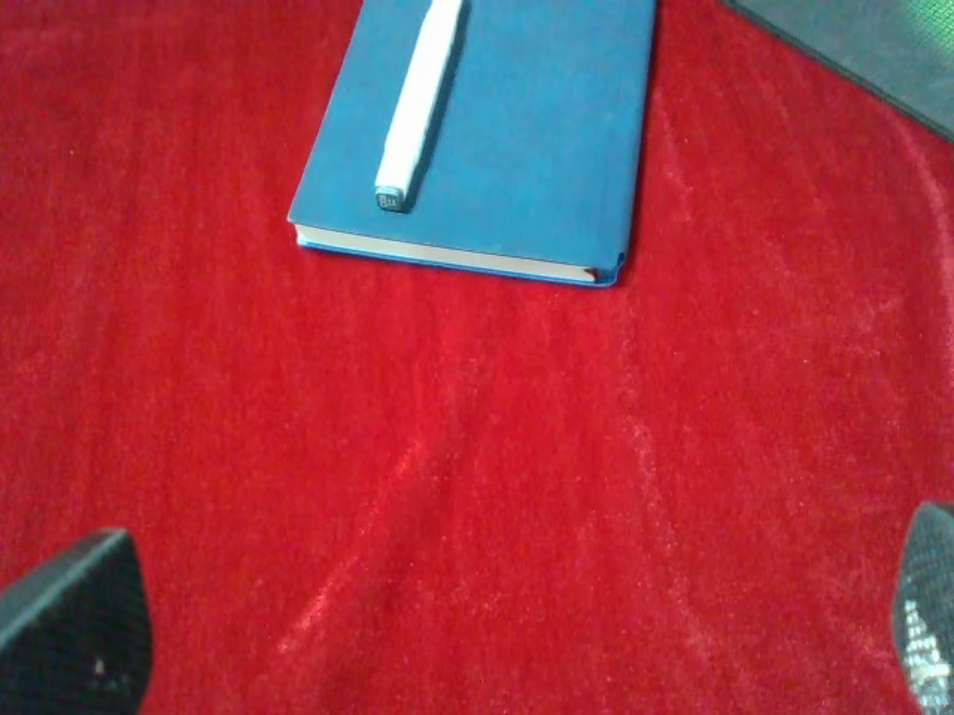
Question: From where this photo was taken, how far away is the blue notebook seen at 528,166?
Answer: about 0.440m

